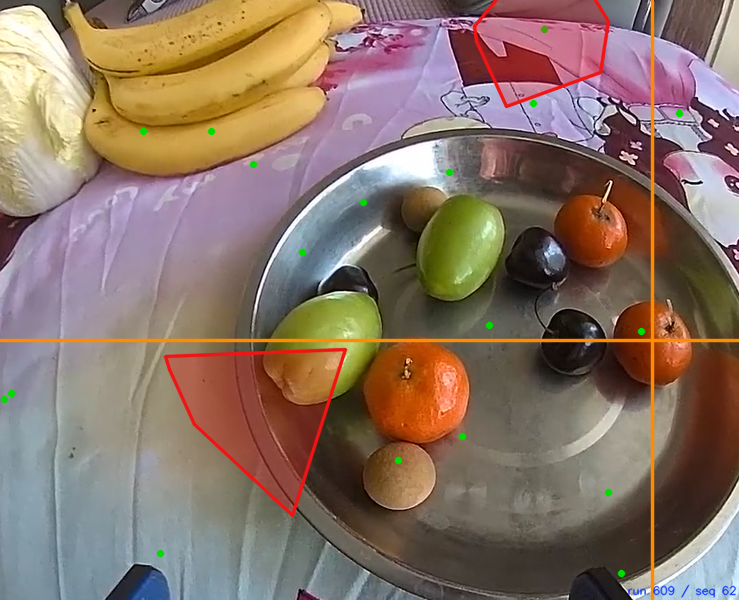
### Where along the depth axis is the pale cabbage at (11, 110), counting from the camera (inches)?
9.2 inches

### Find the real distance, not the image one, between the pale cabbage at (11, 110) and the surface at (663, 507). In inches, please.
16.4 inches

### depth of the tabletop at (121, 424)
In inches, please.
8.4 inches

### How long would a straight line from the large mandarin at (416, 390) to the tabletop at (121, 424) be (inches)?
5.8 inches

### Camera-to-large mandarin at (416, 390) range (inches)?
6.8 inches

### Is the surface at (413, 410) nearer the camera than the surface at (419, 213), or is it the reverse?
The surface at (413, 410)

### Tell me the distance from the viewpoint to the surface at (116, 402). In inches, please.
8.7 inches

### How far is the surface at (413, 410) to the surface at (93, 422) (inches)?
6.6 inches

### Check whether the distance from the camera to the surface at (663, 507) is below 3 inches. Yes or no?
No

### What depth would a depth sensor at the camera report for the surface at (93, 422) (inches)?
8.5 inches

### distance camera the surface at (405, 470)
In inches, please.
6.7 inches

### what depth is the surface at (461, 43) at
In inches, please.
15.3 inches

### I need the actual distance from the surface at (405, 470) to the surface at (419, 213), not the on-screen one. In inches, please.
5.2 inches

